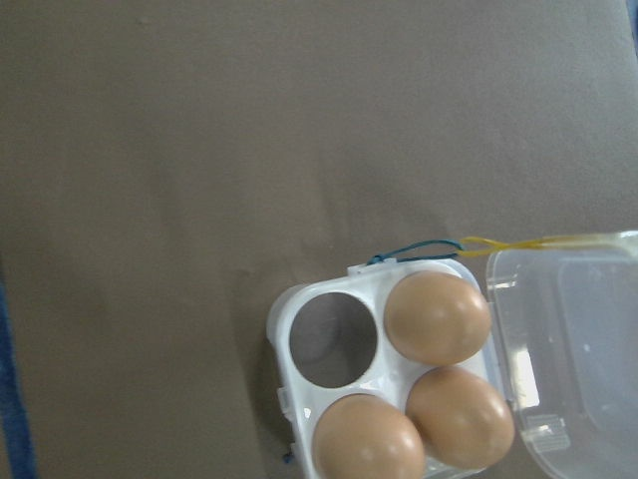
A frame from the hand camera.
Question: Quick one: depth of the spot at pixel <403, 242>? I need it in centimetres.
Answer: Depth: 25 cm.

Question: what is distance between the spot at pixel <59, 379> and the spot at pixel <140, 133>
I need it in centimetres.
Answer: Roughly 11 cm.

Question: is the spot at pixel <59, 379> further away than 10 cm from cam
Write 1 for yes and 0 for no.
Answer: 1

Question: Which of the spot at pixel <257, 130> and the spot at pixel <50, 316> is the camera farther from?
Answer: The spot at pixel <257, 130> is more distant.

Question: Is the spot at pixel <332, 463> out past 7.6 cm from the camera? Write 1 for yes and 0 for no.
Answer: 1

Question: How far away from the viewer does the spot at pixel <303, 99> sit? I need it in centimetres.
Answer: It's 24 cm away.

